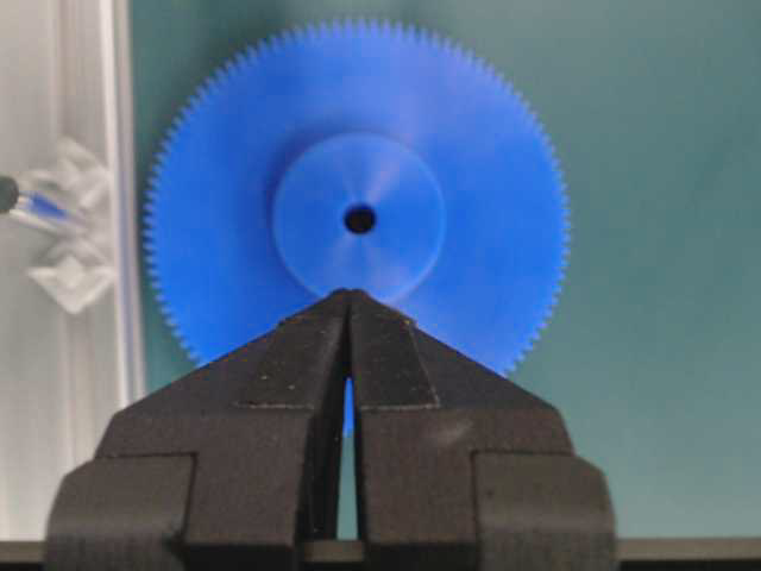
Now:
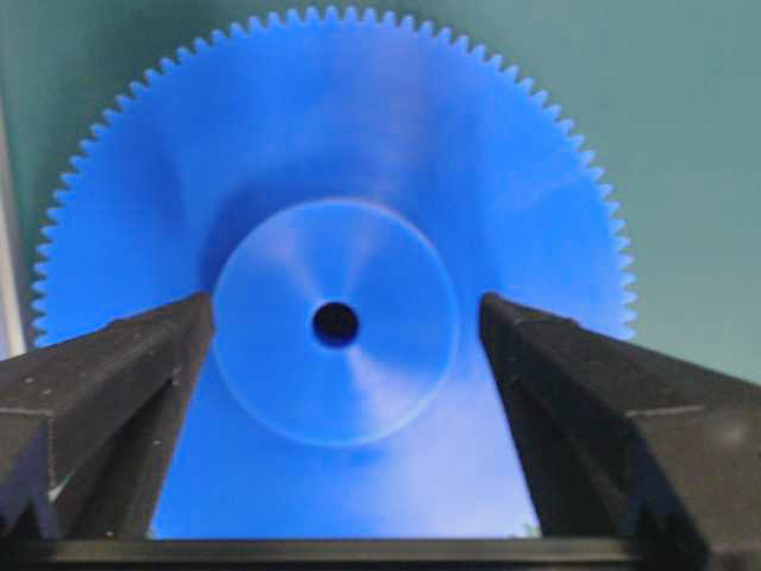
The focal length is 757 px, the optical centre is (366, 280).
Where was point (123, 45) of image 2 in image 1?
[223, 39]
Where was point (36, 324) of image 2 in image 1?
[147, 215]
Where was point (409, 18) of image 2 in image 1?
[418, 27]
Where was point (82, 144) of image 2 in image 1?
[193, 95]
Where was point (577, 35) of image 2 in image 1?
[530, 46]
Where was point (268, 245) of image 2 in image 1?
[317, 163]
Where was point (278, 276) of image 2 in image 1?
[323, 184]
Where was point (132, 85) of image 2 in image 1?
[230, 59]
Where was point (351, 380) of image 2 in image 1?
[371, 259]
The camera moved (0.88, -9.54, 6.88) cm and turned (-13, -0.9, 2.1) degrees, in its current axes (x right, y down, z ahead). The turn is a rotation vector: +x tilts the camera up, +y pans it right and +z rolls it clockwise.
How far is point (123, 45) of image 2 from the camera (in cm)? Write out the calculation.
In image 1: (223, 39)
Lens distortion: small
With the camera's turn undone = (223, 39) rotated by (13, 0.9, -2.1) degrees = (208, -161)
Parallax in y = -161 − 45 = -206 px
Pixels from centre = -161 − 280 = -441 px
Depth = (focal length × move down − pixels from centre × move ahead) / parallax = (757 × (-9.54) − (-441) × 6.88) / (-206) = (-7221.78 − (-3034.08)) / (-206) = -4187.7 / (-206) = 20.3 cm
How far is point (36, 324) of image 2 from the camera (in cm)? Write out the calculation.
In image 1: (147, 215)
Lens distortion: small
With the camera's turn undone = (147, 215) rotated by (13, 0.9, -2.1) degrees = (145, 45)
Parallax in y = 45 − 324 = -279 px
Pixels from centre = 45 − 280 = -235 px
Depth = (focal length × move down − pixels from centre × move ahead) / parallax = (757 × (-9.54) − (-235) × 6.88) / (-279) = (-7221.78 − (-1616.8)) / (-279) = -5604.98 / (-279) = 20.1 cm
